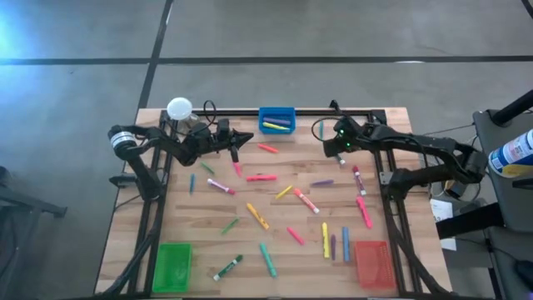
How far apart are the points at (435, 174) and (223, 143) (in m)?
0.677
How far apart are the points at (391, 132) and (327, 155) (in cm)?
24.0
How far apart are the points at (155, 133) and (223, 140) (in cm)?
24.3
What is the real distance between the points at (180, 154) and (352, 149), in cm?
58.8
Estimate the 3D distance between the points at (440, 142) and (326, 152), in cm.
36.1
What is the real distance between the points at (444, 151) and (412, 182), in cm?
22.0
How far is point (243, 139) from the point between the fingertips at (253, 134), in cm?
4.3
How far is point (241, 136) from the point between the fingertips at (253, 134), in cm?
5.0
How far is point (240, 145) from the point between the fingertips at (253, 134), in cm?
6.4
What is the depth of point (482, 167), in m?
0.660
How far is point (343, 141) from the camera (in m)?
0.958
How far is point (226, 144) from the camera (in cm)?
95.3
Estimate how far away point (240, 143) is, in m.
0.982
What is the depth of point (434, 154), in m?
0.709
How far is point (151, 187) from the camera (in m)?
0.919
